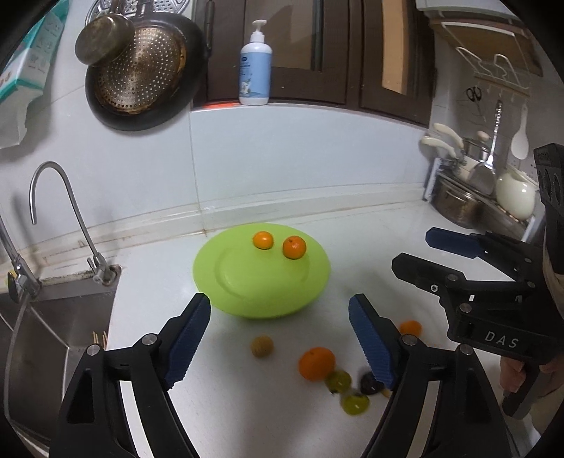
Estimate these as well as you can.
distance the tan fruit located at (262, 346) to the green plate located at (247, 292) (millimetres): 99
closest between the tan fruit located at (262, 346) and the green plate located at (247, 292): tan fruit
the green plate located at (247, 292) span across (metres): 0.218
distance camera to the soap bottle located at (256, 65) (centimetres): 29.8
